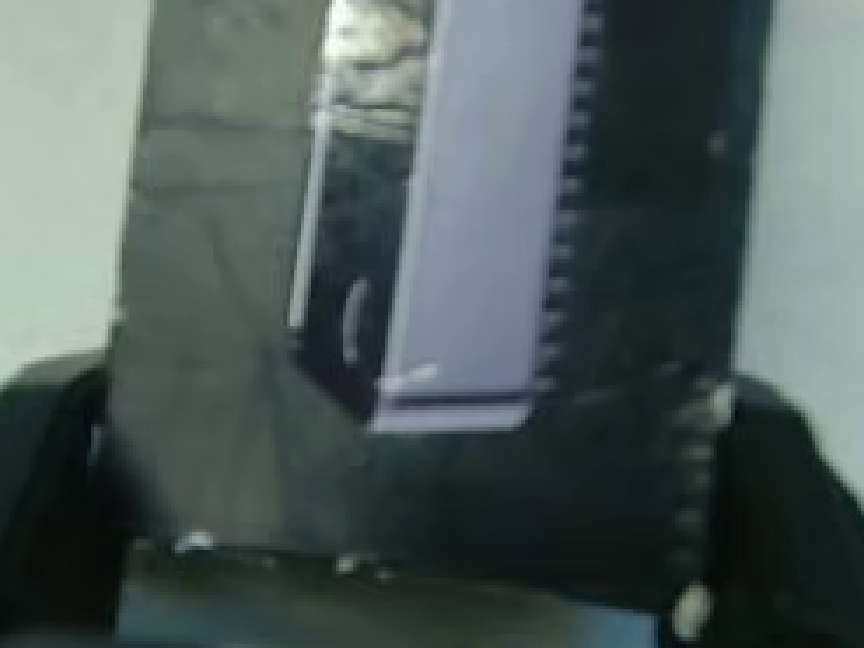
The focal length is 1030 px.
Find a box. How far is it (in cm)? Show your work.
Pixel: (449, 152)
Opposite edges: (152, 54), (757, 121)
Span in the image = √((757 - 152)² + (121 - 54)²) = 609 px
Actual span ≈ 5.6 cm
Distance from the camera = focal length · actual span / span in the image = 1030 · 5.6 / 609 = 9.5 cm
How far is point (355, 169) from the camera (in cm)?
9.4
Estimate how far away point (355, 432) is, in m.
0.09
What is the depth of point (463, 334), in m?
0.09
